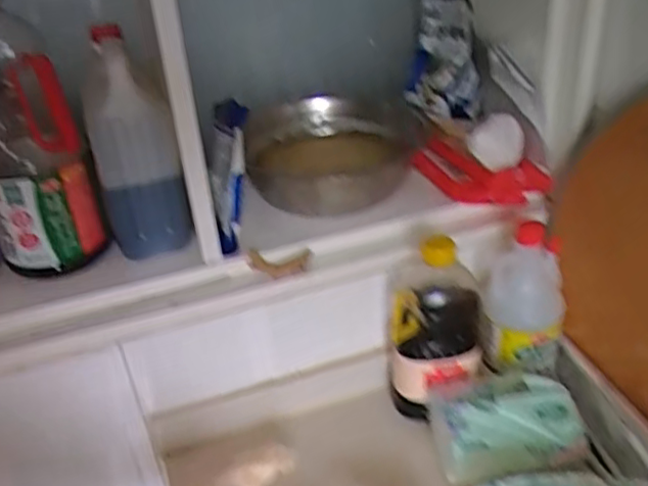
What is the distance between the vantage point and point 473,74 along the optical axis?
802 mm

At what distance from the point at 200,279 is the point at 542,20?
1.488 feet

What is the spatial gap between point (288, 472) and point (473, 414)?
202 millimetres

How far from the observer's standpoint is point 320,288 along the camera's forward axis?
0.720 metres

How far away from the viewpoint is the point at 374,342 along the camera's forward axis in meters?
0.772

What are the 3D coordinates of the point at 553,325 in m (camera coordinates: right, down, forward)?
(0.250, 0.090, 0.719)

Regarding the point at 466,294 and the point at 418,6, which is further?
the point at 418,6

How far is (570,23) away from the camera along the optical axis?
26.86 inches

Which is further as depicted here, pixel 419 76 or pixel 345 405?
pixel 419 76

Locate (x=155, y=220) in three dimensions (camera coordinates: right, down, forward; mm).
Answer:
(-177, -24, 695)

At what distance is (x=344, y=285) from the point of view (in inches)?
28.64

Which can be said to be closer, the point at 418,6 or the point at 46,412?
the point at 46,412

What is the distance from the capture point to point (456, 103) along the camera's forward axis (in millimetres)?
819

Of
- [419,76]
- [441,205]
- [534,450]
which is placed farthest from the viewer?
[419,76]

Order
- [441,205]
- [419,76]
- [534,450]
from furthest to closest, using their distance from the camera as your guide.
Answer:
[419,76] → [441,205] → [534,450]

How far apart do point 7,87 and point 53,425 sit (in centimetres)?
35.7

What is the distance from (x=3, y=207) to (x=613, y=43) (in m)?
0.639

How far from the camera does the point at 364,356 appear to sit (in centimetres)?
77.8

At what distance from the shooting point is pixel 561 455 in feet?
2.183

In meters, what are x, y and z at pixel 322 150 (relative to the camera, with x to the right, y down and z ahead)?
(-0.002, -0.124, 0.885)

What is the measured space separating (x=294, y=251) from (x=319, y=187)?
0.077m

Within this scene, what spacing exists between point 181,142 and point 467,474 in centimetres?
43.9

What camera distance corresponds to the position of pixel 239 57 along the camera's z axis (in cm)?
100.3
